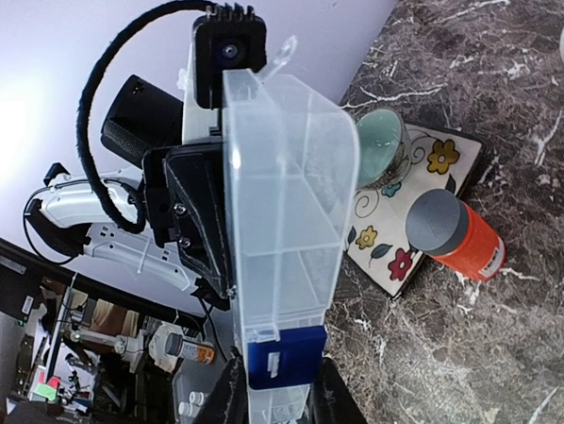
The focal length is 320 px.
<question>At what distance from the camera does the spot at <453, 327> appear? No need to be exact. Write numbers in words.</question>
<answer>two hundred seventy-seven millimetres</answer>
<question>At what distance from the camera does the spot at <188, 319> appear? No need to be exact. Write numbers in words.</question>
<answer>seven hundred ninety-five millimetres</answer>
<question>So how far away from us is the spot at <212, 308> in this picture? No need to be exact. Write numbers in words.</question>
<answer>seven hundred ninety-four millimetres</answer>
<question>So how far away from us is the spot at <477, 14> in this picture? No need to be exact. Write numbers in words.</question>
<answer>three hundred eighty-five millimetres</answer>
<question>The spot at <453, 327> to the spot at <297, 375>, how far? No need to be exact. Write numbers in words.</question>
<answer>two hundred sixty-three millimetres</answer>
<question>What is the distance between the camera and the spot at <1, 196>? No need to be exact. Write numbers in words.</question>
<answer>five hundred forty-eight millimetres</answer>
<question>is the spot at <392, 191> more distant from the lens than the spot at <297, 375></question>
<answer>yes</answer>
